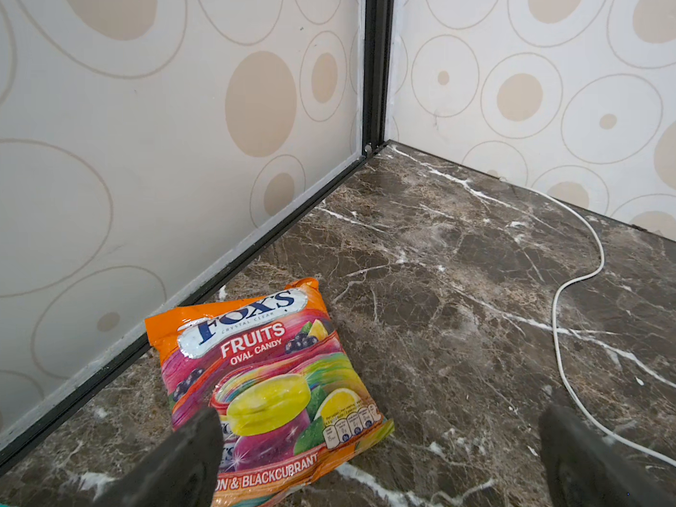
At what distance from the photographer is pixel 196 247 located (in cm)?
37.3

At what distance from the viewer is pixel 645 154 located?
354 millimetres

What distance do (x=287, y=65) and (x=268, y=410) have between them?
0.334 meters

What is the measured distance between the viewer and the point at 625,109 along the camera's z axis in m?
0.343

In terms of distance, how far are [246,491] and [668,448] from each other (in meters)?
0.292

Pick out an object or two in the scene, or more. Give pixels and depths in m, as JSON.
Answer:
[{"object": "candy bag", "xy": [267, 363], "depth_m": 0.234}]

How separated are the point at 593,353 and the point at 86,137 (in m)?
0.436

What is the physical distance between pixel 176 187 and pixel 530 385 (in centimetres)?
35.5

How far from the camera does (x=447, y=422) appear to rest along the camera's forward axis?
0.232 meters

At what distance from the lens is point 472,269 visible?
32.9 cm

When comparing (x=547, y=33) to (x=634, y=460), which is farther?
(x=547, y=33)

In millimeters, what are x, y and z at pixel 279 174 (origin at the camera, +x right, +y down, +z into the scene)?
(-74, -97, 433)

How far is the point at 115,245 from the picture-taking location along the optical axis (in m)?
0.302

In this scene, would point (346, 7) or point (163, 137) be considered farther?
point (346, 7)

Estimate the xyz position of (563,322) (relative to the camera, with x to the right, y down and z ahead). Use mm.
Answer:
(215, 61, 282)

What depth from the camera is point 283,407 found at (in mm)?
219

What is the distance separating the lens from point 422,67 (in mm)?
462

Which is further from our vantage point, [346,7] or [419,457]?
[346,7]
